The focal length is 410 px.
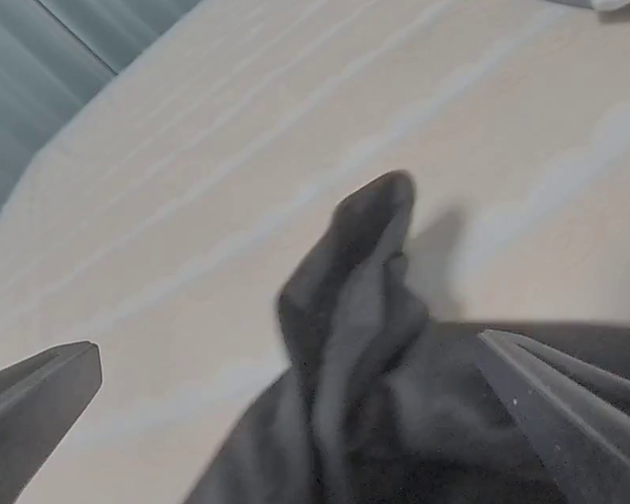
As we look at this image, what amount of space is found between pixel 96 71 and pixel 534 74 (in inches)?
55.18

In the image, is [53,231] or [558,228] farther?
[53,231]

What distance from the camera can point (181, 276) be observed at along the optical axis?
0.227 meters

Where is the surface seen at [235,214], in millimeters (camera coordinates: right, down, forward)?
(-44, -20, 228)

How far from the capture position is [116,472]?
172mm

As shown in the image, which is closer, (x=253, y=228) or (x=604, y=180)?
(x=604, y=180)

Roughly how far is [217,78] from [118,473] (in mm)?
359

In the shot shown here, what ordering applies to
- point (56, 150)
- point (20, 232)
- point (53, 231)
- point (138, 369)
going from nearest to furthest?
point (138, 369) < point (53, 231) < point (20, 232) < point (56, 150)

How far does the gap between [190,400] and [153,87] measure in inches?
21.29

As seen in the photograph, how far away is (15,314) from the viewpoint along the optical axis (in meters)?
0.371

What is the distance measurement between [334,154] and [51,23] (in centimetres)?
133.8

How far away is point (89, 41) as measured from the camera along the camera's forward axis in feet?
3.558

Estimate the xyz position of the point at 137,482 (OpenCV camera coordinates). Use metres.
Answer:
(-0.071, 0.101, 0.162)

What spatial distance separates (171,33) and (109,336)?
2.678ft

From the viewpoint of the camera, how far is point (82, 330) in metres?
0.265

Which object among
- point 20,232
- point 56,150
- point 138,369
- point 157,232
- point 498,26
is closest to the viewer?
point 498,26

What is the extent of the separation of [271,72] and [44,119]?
136.1 centimetres

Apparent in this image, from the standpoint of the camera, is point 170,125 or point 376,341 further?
point 170,125

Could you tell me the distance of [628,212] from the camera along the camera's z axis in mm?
106

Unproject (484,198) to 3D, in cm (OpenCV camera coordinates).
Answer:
(5.9, -1.7, 13.9)

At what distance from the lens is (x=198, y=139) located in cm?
32.3

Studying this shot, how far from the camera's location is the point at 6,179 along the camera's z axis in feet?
4.580

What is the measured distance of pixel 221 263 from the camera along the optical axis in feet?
0.695
